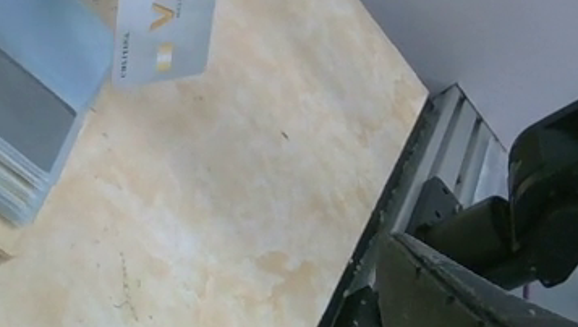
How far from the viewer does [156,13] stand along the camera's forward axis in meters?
0.27

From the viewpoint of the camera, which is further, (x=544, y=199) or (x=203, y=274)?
(x=544, y=199)

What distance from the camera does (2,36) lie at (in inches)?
12.00

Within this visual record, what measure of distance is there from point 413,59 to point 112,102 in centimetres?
50.3

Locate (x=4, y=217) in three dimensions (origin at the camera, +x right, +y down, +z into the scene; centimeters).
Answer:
(-11.2, 2.2, 26.2)

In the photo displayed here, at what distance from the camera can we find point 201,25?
0.964 ft

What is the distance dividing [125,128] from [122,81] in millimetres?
84

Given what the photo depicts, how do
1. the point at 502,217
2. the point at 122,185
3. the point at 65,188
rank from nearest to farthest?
the point at 65,188 < the point at 122,185 < the point at 502,217

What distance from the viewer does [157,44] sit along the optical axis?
0.28 metres

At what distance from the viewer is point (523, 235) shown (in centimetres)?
45.6

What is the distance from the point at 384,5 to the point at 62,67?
51.7 centimetres

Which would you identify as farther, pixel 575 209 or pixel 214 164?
pixel 575 209

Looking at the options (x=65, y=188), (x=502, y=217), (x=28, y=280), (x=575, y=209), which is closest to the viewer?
(x=28, y=280)

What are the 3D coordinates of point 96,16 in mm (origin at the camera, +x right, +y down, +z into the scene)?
(-101, -76, 354)

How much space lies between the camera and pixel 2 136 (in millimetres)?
262

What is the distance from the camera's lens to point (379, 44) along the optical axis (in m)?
0.69

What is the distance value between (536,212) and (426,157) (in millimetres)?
196

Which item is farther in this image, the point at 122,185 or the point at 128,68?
the point at 122,185

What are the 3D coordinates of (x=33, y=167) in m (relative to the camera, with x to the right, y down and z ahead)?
(-0.102, 0.002, 0.266)

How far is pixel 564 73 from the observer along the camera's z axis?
75.8cm

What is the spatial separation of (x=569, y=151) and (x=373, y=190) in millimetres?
141

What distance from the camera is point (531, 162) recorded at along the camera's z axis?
459mm
